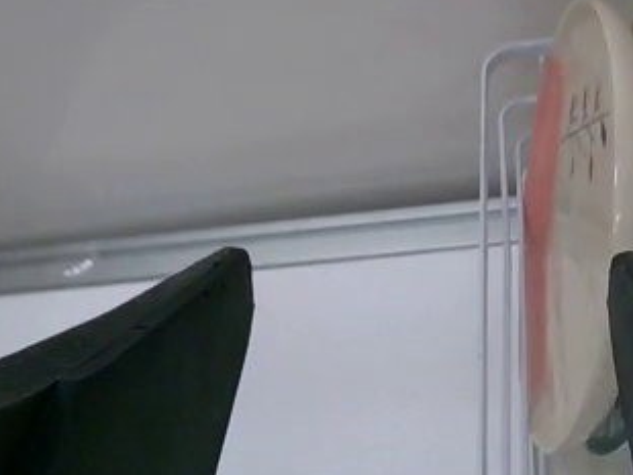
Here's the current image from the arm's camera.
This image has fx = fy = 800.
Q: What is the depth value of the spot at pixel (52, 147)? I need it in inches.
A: 23.7
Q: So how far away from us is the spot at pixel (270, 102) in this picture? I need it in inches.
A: 20.9
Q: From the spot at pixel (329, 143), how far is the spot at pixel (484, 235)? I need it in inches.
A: 4.9
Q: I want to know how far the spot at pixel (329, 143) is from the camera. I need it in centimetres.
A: 55.8
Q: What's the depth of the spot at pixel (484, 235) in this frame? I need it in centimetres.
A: 54.2
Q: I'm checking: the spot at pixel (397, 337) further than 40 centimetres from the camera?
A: yep
